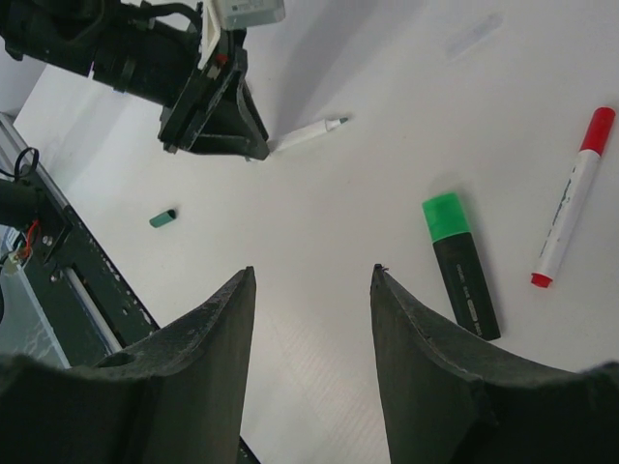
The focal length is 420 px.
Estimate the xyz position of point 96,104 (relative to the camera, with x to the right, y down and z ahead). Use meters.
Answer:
(-0.313, -0.187, 0.614)

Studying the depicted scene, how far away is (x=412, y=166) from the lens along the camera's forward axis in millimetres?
331

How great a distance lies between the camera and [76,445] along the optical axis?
0.044 metres

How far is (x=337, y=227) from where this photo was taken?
1.163 feet

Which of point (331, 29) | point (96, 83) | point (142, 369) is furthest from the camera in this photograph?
point (96, 83)

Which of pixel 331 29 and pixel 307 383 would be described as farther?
pixel 331 29

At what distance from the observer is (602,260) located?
0.251 m

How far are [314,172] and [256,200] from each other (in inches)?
2.63

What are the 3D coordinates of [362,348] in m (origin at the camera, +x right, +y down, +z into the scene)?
(0.040, 0.089, 0.318)

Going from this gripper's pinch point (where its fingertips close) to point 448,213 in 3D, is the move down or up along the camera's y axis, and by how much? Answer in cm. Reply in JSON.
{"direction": "up", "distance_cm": 3.0}

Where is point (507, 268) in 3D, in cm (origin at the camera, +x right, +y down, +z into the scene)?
(13.4, 2.4, 27.8)

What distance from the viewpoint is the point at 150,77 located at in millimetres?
293

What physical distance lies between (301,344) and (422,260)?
0.122m

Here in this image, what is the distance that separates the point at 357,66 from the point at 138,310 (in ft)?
1.115

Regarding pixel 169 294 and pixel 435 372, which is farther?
pixel 169 294

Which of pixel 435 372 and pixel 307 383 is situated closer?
pixel 435 372

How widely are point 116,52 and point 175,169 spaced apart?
212 mm

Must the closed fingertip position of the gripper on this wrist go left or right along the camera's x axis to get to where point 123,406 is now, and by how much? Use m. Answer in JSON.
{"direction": "left", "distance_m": 0.023}

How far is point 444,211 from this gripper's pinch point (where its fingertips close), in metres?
0.176

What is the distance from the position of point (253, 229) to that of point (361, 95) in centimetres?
15.9

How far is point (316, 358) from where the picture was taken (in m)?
0.336

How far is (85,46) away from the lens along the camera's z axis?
268 millimetres

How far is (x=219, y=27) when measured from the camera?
259mm

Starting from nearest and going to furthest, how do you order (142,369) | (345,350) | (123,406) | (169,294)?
(123,406) < (142,369) < (345,350) < (169,294)

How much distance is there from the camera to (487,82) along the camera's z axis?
1.034 ft

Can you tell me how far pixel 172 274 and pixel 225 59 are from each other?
24.6 cm

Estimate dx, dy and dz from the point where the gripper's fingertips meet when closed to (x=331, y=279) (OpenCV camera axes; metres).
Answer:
(0.017, 0.023, 0.197)
